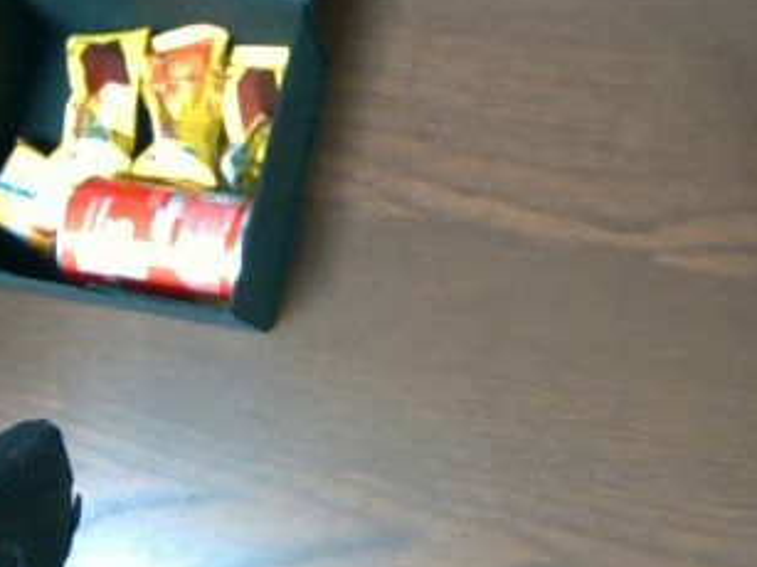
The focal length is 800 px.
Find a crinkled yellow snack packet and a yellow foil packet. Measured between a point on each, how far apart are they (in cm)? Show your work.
Crinkled yellow snack packet: at (92, 154), depth ≈ 47.3 cm
Yellow foil packet: at (186, 57), depth ≈ 49.1 cm
Gap in the image plane ≈ 7.8 cm
Depth gap = 49.1 - 47.3 = 1.8 cm
Straight-line distance = sqrt(gap in the image plane^2 + depth gap^2) = sqrt(7.8^2 + 1.8^2) = 8.0 cm
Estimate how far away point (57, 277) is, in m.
0.482
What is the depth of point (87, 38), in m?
0.500
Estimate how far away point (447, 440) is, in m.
0.459
